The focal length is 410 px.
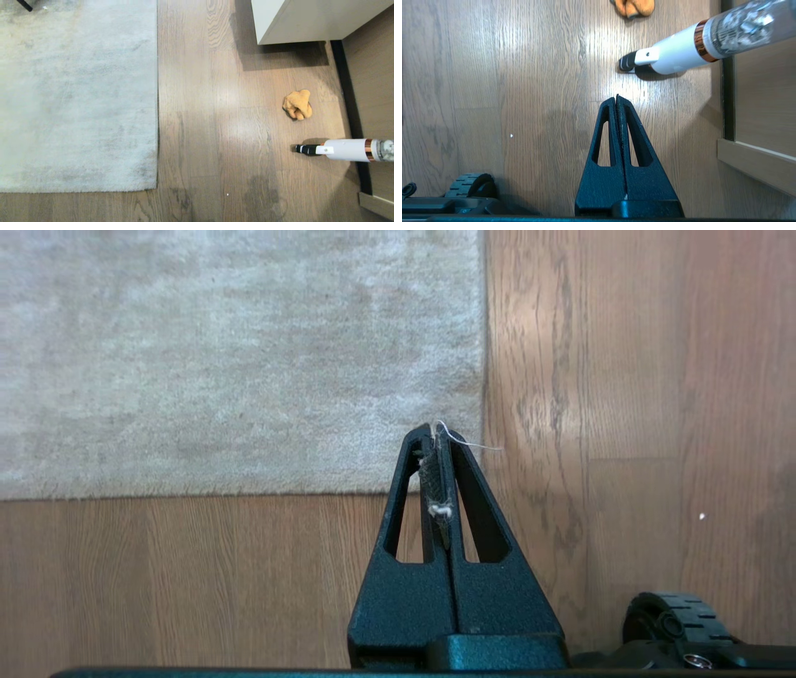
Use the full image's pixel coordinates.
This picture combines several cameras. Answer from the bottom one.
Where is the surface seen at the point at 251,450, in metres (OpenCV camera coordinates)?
(-0.211, -0.015, 0.577)

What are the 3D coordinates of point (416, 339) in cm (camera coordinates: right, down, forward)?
(2.4, -16.9, 56.0)

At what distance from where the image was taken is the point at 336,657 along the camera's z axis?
1.936ft

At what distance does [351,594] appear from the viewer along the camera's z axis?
58.7 centimetres

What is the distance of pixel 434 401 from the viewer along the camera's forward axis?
0.554 m

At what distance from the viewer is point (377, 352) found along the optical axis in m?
0.564

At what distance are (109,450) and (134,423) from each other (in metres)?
0.054

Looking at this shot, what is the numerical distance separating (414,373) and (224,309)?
11.21 inches

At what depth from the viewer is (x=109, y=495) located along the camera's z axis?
59.2cm

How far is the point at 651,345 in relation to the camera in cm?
56.4

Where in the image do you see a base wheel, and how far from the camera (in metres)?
[672,619], 0.479 metres

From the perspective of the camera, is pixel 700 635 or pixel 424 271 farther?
pixel 424 271

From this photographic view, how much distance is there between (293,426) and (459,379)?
0.792 ft

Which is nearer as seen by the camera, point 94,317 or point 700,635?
point 700,635

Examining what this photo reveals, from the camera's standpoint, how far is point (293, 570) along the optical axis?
0.590 metres

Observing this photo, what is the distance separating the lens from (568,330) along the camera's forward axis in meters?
0.567

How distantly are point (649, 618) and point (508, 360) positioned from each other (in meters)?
0.383
